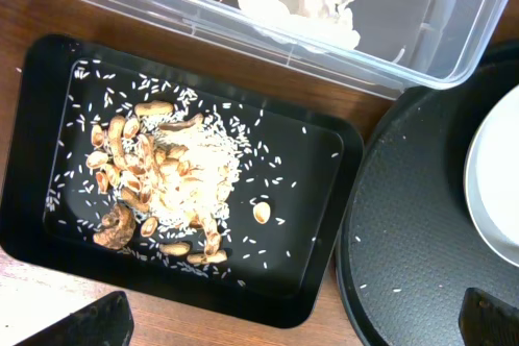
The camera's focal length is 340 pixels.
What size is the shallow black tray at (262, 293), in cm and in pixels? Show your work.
Actual size ≈ 27.4 cm
Edge pixels: (12, 140), (339, 226)
Size in the image = √((339 − 12)² + (226 − 140)²) = 338 px
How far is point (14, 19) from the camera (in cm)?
28.9
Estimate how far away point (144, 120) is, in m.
0.30
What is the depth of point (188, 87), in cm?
29.7
